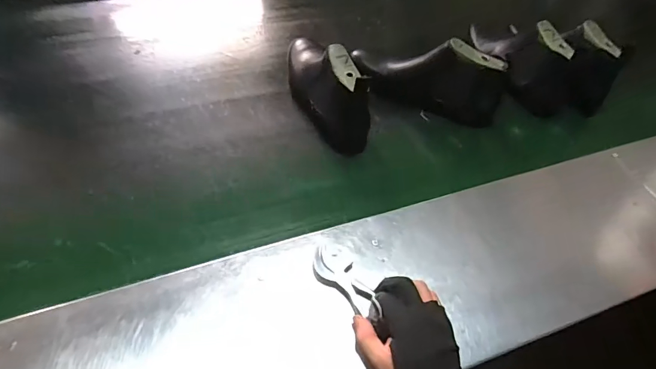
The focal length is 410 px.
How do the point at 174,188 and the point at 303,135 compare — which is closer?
the point at 174,188

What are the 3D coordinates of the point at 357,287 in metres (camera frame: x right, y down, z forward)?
(0.035, 0.124, 0.496)

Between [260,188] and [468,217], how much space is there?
31.7 cm

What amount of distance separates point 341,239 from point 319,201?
3.93 inches

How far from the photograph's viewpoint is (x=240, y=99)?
0.756 meters

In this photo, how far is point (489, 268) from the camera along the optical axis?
545mm

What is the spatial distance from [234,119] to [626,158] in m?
0.671

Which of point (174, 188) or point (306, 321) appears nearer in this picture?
point (306, 321)

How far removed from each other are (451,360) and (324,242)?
20.5cm

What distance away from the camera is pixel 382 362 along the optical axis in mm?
428

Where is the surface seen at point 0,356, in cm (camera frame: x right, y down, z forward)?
(-34.7, 18.2, 43.6)

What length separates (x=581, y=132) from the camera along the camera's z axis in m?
0.825

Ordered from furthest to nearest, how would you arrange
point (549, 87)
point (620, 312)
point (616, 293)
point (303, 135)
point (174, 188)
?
point (620, 312)
point (549, 87)
point (303, 135)
point (174, 188)
point (616, 293)

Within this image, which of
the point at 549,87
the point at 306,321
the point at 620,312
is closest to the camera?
the point at 306,321

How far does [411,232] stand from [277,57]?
485mm

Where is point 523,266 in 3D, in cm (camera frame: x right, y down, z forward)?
(26.3, 11.0, 55.4)

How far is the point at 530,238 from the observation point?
58.6 centimetres

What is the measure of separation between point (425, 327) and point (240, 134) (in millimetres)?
434

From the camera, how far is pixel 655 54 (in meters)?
1.400

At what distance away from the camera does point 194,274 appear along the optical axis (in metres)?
0.510

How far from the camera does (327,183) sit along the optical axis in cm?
65.1

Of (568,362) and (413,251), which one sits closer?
(413,251)

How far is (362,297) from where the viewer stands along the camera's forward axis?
1.612 feet
